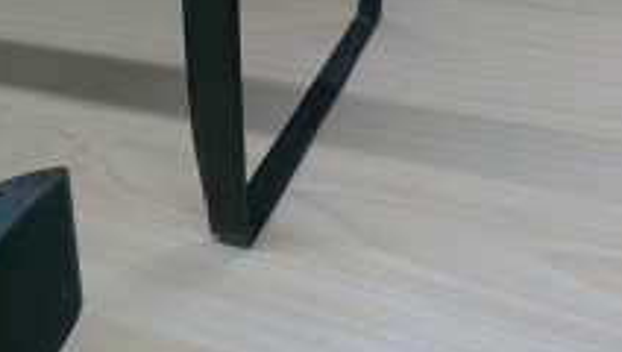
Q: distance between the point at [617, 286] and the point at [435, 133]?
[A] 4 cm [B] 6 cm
[A]
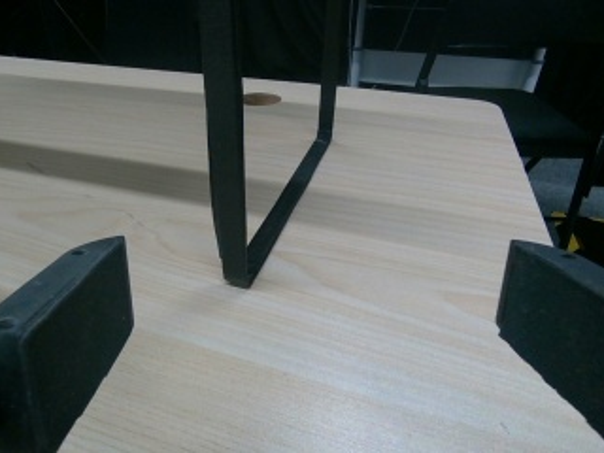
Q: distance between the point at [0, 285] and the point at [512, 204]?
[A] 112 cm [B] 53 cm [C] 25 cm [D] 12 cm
[D]
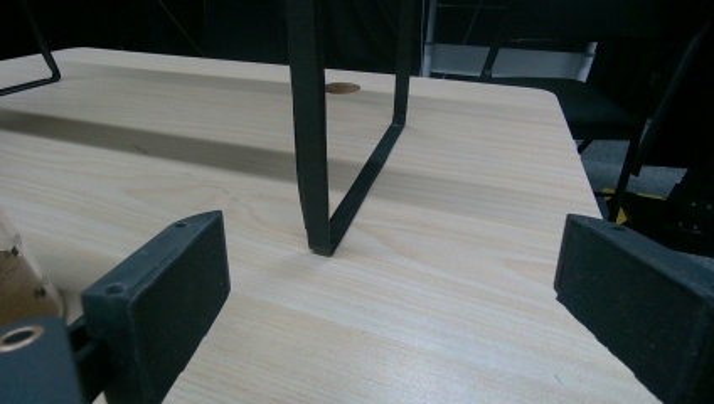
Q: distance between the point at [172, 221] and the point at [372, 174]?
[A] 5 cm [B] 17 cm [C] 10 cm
[A]
